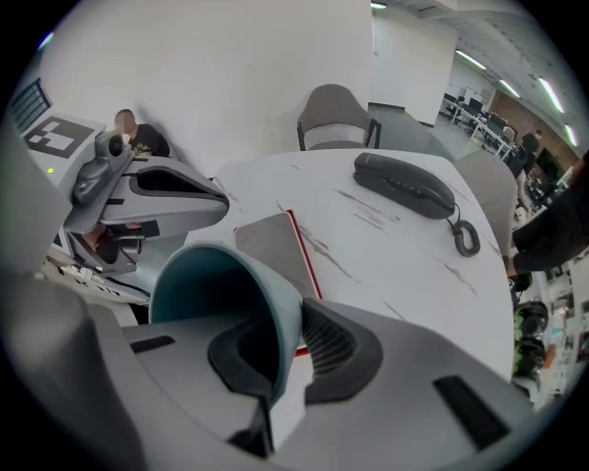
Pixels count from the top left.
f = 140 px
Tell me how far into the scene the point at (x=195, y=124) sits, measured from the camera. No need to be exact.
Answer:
0.80 meters
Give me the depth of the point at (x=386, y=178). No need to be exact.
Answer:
0.20 meters
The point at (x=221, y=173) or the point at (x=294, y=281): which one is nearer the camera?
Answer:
the point at (x=294, y=281)
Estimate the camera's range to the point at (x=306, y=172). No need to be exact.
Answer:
0.29 meters
